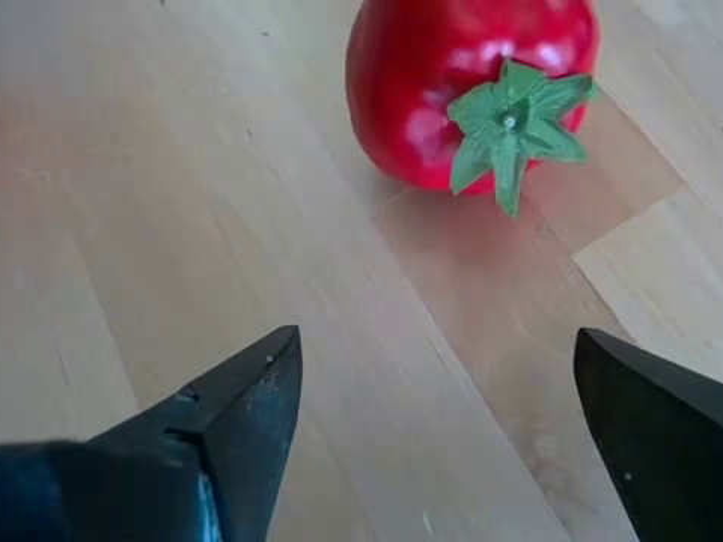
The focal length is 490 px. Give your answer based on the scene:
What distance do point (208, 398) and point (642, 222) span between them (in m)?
0.141

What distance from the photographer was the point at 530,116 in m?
0.117

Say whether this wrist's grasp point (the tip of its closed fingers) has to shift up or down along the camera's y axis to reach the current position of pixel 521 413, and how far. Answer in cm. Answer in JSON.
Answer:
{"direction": "down", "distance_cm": 2.2}

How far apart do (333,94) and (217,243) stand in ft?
0.228

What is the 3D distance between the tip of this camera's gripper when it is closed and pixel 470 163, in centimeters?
5.0

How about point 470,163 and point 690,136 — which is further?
point 690,136

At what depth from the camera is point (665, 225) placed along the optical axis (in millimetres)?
150

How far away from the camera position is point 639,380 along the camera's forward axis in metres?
0.081

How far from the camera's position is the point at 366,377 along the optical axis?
15.0 cm

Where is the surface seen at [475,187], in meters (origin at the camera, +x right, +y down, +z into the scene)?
(0.032, -0.024, 0.138)

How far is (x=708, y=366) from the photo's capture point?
0.443 ft

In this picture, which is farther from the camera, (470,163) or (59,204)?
(59,204)

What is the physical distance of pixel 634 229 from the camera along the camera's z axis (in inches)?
5.94

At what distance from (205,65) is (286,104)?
4.0 centimetres

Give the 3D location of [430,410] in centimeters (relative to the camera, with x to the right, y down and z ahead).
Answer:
(2.0, 4.1, 14.4)

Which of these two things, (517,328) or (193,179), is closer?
(517,328)

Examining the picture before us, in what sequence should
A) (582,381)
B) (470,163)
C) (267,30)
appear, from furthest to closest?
(267,30) → (470,163) → (582,381)

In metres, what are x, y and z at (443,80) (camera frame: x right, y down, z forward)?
(0.021, -0.047, 0.121)

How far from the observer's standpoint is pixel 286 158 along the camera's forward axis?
17.8 centimetres

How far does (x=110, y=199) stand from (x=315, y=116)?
80 millimetres

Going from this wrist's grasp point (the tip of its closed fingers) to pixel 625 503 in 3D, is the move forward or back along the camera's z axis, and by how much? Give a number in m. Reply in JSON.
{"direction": "back", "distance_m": 0.021}

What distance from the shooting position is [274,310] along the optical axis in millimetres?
161

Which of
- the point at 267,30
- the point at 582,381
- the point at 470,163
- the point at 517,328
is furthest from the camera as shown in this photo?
the point at 267,30

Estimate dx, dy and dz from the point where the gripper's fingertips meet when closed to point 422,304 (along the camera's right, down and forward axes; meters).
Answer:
(0.000, -0.008, 0.046)

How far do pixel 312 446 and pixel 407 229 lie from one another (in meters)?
0.074

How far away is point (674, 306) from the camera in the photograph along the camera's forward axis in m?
0.142

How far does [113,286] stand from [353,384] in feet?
0.292
